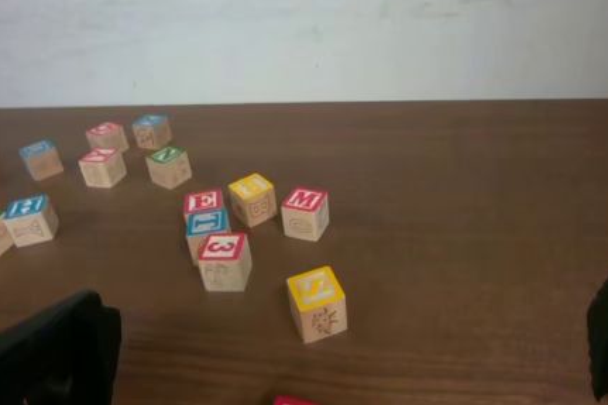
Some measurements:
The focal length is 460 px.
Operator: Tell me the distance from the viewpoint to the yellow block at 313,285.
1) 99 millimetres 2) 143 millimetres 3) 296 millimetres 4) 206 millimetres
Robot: 3
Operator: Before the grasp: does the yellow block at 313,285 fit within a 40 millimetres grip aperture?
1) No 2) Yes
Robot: 2
